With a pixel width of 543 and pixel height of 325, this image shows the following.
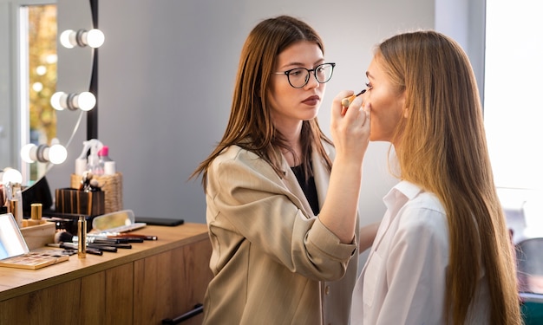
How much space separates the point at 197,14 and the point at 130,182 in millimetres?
668

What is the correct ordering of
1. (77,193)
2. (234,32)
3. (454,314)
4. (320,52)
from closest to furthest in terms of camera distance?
(454,314) < (320,52) < (77,193) < (234,32)

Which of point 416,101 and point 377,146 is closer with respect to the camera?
point 416,101

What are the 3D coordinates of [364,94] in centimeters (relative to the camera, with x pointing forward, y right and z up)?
(127, 18, 13)

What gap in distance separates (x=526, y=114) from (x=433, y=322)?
4.28ft

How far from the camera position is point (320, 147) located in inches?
66.1

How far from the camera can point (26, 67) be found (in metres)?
1.92

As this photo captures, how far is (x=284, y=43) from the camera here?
150 cm

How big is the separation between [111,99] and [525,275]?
5.17 ft

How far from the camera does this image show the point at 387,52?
1.20m

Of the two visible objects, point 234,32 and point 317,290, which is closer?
point 317,290

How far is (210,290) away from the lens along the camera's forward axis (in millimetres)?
1512

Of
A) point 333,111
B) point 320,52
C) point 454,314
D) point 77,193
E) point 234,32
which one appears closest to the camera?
point 454,314

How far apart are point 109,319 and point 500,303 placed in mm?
857

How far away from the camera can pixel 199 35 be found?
2.26 metres

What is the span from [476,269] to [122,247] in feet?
2.89

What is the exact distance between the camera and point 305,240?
4.38 ft

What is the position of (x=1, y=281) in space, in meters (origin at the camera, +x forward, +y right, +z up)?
(1.25, -0.52, -0.23)

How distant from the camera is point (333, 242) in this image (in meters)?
1.31

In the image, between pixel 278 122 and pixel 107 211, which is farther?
pixel 107 211

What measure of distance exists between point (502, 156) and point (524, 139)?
0.09m

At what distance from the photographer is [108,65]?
240 centimetres

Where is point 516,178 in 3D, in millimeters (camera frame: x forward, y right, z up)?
(2135, 809, -52)
